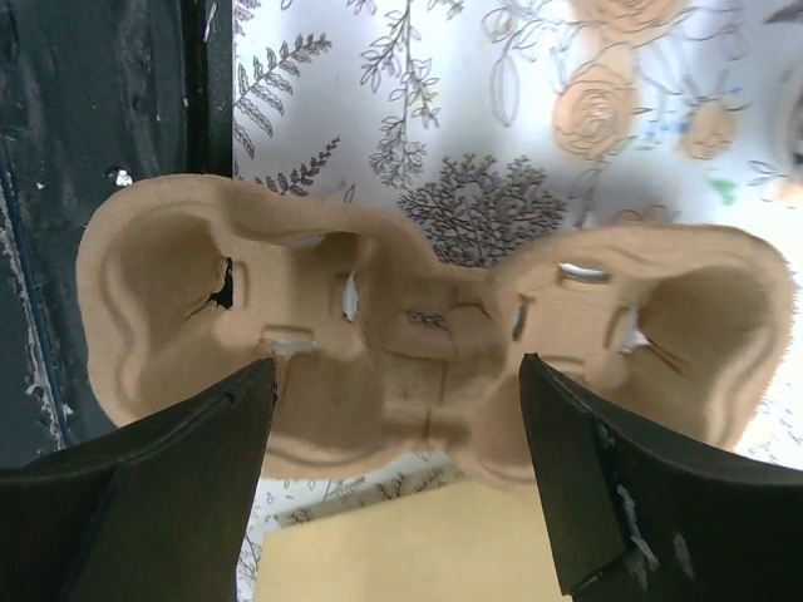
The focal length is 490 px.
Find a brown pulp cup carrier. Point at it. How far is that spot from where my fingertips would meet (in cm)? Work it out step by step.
Where the fingertips would meet: pixel (397, 370), depth ~ 14.9 cm
Brown pulp cup carrier: pixel (397, 345), depth ~ 15.1 cm
Forward = object depth - fingertip depth = 15.1 - 14.9 = 0.2 cm
Right of the fingertips ~ 0.0 cm
Down from the fingertips ~ -0.7 cm
Distance = sqrt(forward**2 + right**2 + down**2) = sqrt(0.2**2 + 0.0**2 + (-0.7)**2) = 0.7 cm
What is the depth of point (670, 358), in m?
0.181
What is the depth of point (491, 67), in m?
0.151
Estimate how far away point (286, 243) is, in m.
0.173
